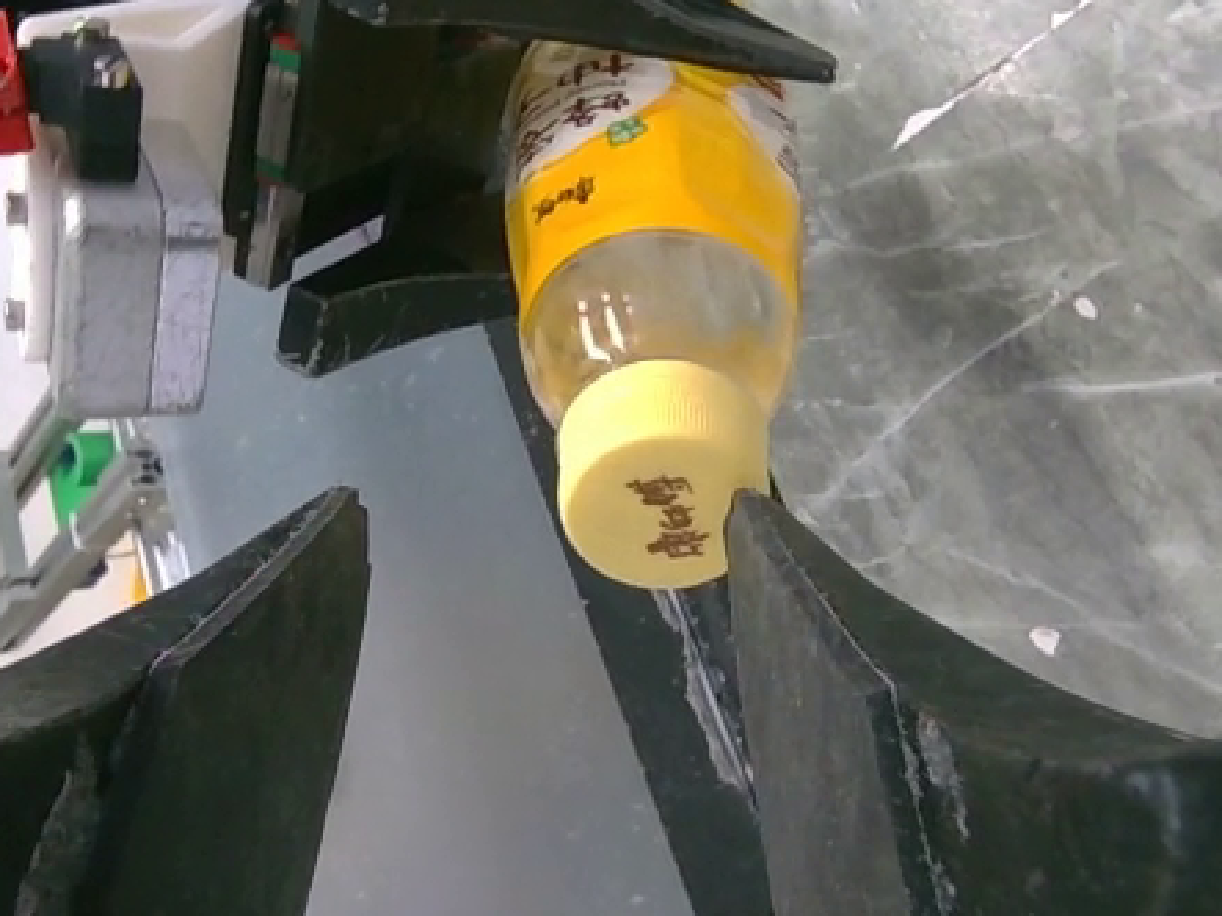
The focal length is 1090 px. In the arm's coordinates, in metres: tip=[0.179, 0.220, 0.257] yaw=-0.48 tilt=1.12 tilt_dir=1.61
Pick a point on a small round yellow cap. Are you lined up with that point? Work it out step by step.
Small round yellow cap: pixel (660, 437)
Where the gripper would land, going straight down: (574, 507)
Offset right in the picture ≈ 0.014 m
Offset up in the picture ≈ 0.010 m
Picture right, in the arm's axes = (cos(yaw), sin(yaw)) = (cos(-0.48), sin(-0.48)) = (0.887, -0.462)
Picture up, in the arm's axes = (-sin(yaw), cos(yaw)) = (0.462, 0.887)
Move = offset right * picture right + offset up * picture up = 0.014 * (0.887, -0.462) + 0.010 * (0.462, 0.887) = (0.017, 0.002) m
New position = tip + move = (0.179, 0.220) + (0.017, 0.002) = (0.196, 0.222) m
Length of the move = sqrt(0.017^2 + 0.002^2) = 0.017 m
Lined up (within 0.02 m)? 0.017 < 0.02, so yes
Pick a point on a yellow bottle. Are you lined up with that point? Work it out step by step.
Yellow bottle: pixel (655, 180)
Where the gripper would land, going straight down: (574, 507)
Offset right in the picture ≈ -0.020 m, after correcting for the viewing angle (in raw pixels, the point is right of the landing spot)
Offset up in the picture ≈ 0.054 m
Picture right, in the arm's axes = (cos(yaw), sin(yaw)) = (cos(-0.48), sin(-0.48)) = (0.887, -0.462)
Picture up, in the arm's axes = (-sin(yaw), cos(yaw)) = (0.462, 0.887)
Move = offset right * picture right + offset up * picture up = -0.020 * (0.887, -0.462) + 0.054 * (0.462, 0.887) = (0.007, 0.057) m
New position = tip + move = (0.179, 0.220) + (0.007, 0.057) = (0.186, 0.277) m
Length of the move = sqrt(0.007^2 + 0.057^2) = 0.057 m
Lined up (within 0.02 m)? 0.057 >= 0.02, so no
